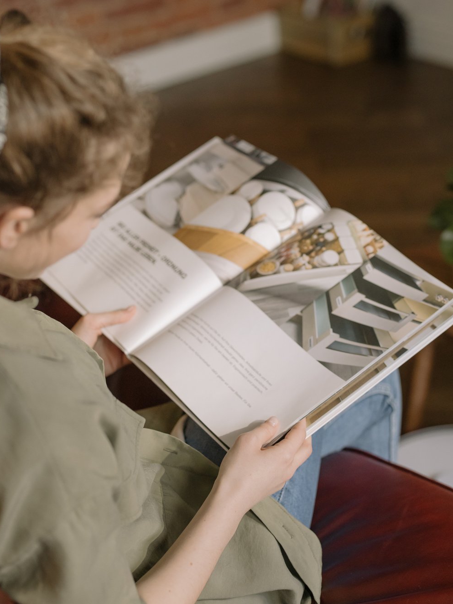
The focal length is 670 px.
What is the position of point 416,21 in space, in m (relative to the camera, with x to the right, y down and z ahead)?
(0.86, -1.27, 3.03)

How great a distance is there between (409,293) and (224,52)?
2699mm

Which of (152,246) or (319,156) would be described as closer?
(152,246)

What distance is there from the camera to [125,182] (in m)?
0.80

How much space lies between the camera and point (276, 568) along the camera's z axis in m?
0.74

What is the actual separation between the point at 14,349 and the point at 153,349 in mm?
330

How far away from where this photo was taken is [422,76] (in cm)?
293

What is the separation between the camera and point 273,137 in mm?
2679

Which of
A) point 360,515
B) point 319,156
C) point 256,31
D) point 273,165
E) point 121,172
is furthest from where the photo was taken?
point 256,31

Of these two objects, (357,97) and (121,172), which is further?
(357,97)

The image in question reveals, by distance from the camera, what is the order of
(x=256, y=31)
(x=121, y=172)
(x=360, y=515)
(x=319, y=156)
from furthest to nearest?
1. (x=256, y=31)
2. (x=319, y=156)
3. (x=360, y=515)
4. (x=121, y=172)

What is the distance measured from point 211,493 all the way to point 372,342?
28 cm

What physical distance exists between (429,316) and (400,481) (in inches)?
9.7

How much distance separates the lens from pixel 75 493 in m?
0.52

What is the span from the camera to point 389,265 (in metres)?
0.92

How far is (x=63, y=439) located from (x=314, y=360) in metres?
0.38

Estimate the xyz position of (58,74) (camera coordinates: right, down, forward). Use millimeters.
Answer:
(-132, -179, 530)

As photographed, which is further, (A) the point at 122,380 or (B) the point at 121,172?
(A) the point at 122,380

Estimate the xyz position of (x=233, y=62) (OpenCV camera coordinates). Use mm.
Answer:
(36, -1177, 3300)

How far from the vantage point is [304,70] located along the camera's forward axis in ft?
10.3

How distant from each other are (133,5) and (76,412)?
2.80 metres

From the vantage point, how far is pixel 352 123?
269 centimetres

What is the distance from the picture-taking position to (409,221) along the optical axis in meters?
2.14
